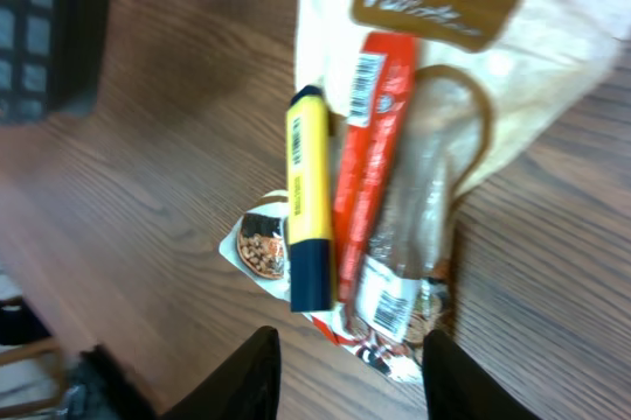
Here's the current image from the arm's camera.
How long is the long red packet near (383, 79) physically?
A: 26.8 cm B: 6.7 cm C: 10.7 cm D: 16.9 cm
C
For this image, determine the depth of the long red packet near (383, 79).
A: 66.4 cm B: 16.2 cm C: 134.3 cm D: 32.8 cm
B
